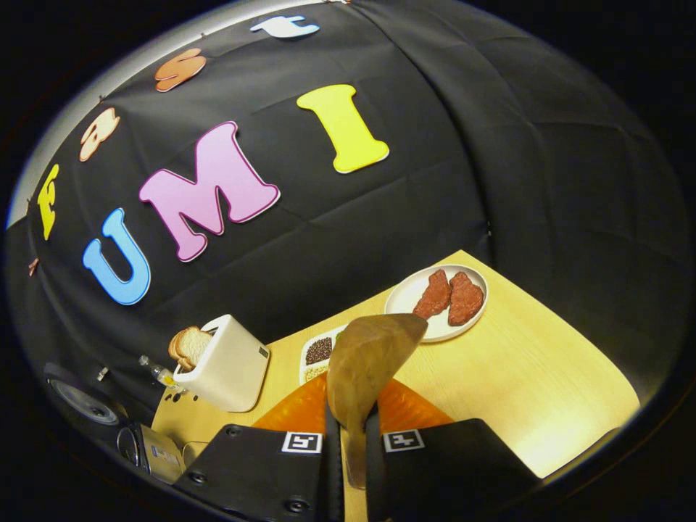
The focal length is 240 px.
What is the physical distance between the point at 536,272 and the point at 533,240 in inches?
5.61

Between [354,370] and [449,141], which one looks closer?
[354,370]

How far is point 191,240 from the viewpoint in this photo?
52.1 centimetres

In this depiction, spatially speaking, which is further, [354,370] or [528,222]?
[528,222]

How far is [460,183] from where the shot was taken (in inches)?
25.65

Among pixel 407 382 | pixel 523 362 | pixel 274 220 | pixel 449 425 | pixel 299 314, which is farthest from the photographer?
pixel 299 314

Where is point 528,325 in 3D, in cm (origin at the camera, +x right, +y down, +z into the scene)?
(27.0, 10.8, 25.7)

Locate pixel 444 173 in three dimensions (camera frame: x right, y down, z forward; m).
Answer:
(0.299, -0.310, 0.631)

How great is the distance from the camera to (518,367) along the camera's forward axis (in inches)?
8.37

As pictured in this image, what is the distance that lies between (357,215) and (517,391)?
56.6 cm

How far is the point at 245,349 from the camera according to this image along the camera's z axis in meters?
0.438

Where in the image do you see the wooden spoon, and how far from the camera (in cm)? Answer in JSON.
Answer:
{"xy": [365, 359], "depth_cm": 8.8}

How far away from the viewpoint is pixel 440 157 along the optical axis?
0.612 metres

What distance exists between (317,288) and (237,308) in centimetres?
24.9

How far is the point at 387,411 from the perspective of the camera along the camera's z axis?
0.268 feet

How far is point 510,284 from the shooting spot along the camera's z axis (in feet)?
1.145

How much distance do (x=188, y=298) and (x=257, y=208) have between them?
369 mm

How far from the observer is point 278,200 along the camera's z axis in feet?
1.812
